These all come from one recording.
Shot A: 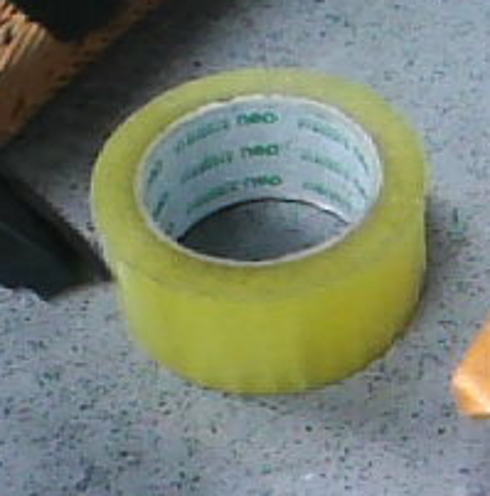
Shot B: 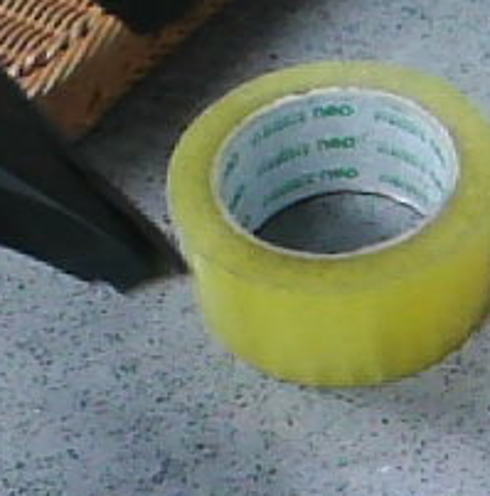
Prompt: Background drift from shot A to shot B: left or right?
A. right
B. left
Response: A. right

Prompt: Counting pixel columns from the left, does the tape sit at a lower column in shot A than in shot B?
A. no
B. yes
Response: B. yes

